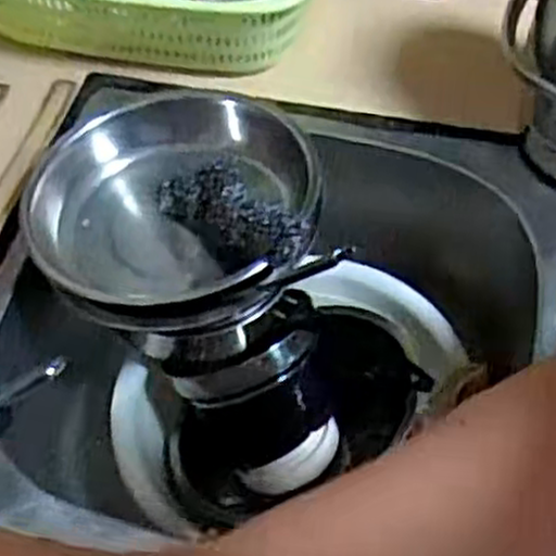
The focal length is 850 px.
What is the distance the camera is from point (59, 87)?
768 millimetres

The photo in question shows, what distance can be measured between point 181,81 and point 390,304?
0.874 feet

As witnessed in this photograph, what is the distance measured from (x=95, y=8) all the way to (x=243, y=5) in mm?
123

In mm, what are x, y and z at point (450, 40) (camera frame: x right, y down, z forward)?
(167, -228, 825)

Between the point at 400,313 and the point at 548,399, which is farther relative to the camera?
the point at 400,313

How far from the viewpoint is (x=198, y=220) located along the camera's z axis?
64.2cm

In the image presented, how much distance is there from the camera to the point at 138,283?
617 millimetres

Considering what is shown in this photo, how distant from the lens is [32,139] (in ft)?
2.38

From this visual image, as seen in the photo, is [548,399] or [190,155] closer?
[548,399]

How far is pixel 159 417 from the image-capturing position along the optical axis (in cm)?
69.9

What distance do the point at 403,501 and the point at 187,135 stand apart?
464mm

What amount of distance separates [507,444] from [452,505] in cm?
3.1

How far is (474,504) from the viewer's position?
29.8 cm

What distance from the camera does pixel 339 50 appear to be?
837 mm

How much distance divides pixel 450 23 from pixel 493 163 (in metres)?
0.19

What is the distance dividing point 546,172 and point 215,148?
0.27 m

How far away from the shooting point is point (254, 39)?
705mm

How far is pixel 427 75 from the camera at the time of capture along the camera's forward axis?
84.4 cm

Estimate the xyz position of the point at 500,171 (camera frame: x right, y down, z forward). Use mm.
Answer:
(185, -89, 701)

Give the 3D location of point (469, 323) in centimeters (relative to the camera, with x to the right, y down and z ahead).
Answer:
(18.1, 4.3, 79.1)
